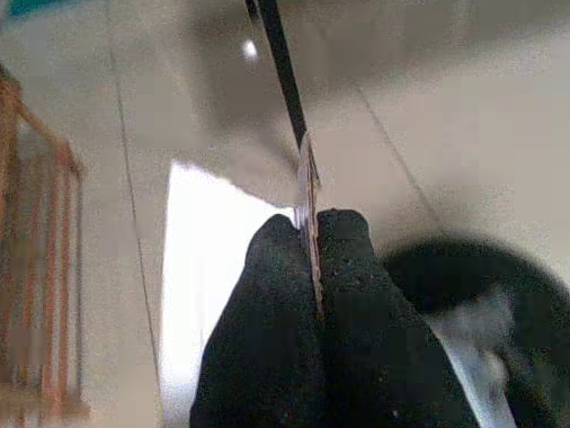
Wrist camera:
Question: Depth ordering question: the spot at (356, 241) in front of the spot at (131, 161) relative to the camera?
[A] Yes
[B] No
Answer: A

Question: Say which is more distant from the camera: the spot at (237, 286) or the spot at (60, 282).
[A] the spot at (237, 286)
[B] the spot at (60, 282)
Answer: B

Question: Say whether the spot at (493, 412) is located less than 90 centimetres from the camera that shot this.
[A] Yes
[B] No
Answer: A

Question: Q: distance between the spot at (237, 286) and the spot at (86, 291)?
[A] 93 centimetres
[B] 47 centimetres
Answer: A

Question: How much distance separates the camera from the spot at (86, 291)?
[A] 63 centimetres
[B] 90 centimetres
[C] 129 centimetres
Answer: B

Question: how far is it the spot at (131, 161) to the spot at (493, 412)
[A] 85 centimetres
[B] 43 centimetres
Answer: A

